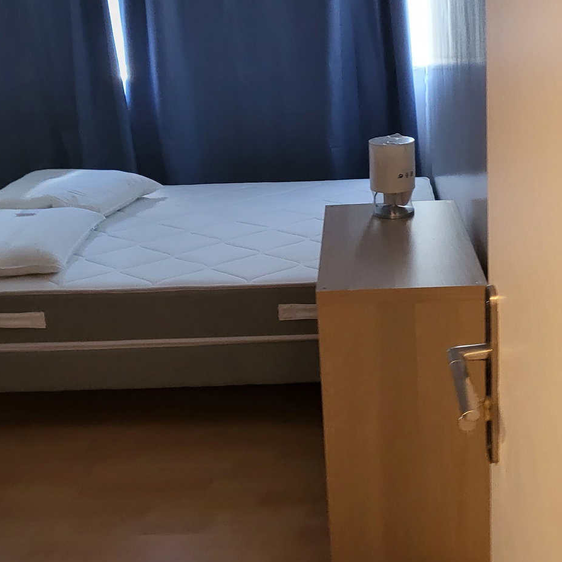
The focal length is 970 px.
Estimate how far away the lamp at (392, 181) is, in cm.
280.2
